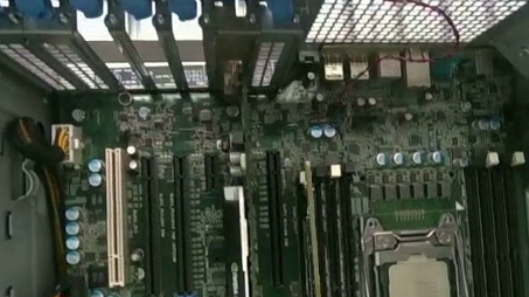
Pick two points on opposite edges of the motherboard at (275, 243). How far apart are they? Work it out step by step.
True span: about 31.5 cm
Endpoints: (68, 260), (524, 224)
Apparent span = sqrt((524 - 68)^2 + (260 - 224)^2) = 457 px
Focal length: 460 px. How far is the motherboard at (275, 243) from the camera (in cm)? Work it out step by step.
Depth = focal length * true span / apparent span = 460 * 31.5 / 457 = 31.7 cm
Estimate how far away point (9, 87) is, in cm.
24.1
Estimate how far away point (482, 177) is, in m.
0.334
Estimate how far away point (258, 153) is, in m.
0.316
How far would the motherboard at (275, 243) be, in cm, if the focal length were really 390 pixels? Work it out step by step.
Depth = focal length * true span / apparent span = 390 * 31.5 / 457 = 26.9 cm
